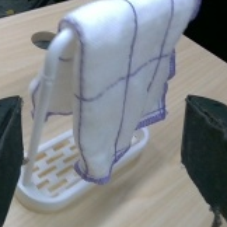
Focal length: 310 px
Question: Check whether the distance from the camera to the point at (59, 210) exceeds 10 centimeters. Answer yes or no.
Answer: Yes.

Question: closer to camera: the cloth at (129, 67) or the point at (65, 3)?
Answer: The cloth at (129, 67).

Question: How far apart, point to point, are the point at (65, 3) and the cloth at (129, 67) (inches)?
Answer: About 16.1 inches.

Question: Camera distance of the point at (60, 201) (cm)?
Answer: About 27.7 centimeters.

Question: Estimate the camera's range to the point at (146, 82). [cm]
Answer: About 24.0 centimeters.

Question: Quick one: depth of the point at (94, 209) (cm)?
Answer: About 30.6 centimeters.

